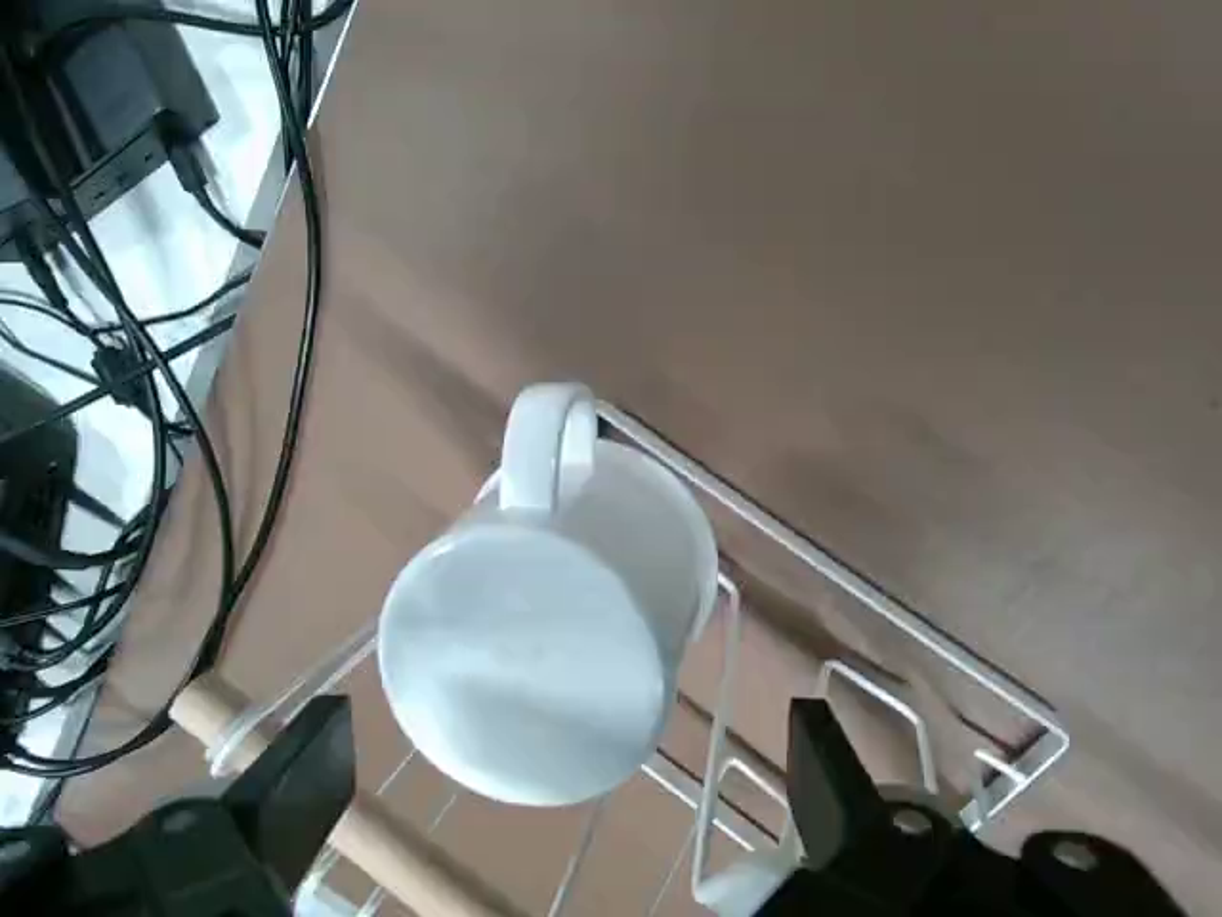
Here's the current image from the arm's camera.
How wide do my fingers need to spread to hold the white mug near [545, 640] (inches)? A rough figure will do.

2 inches.

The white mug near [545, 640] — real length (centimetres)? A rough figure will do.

10 centimetres.

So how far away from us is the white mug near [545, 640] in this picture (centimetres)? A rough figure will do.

15 centimetres.

